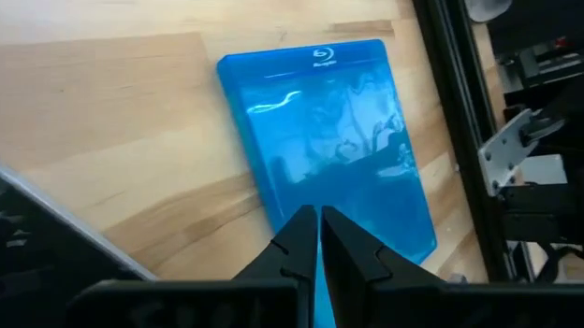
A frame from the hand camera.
The spot at 292,69 has a depth from the camera of 0.173 metres.
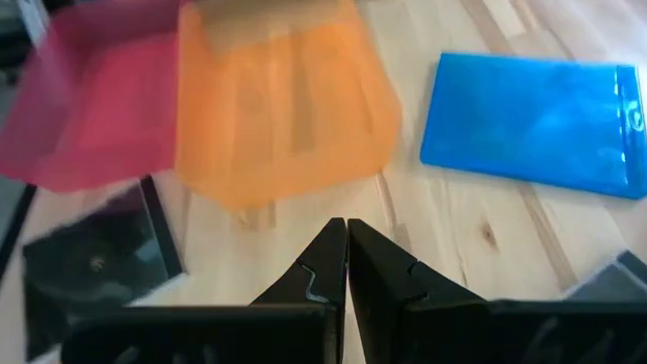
The spot at 32,211 has a depth from the camera of 0.355 metres.
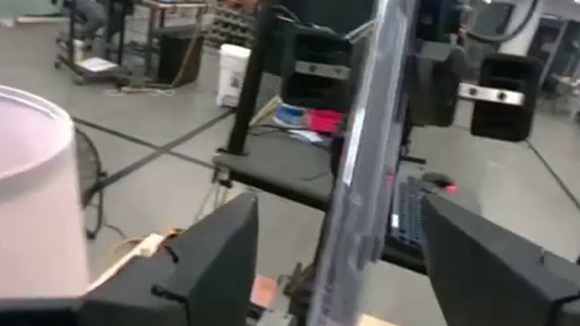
The spot at 172,97 has a depth from the camera of 4.525 metres.
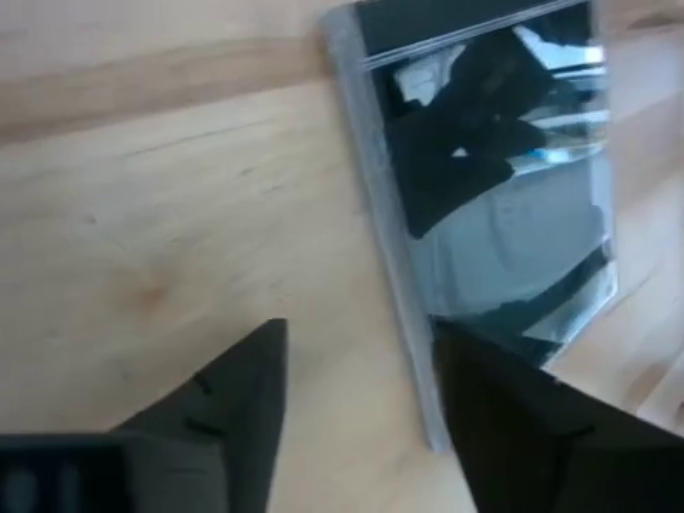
The spot at 498,87 has a depth from the camera of 0.160 metres.
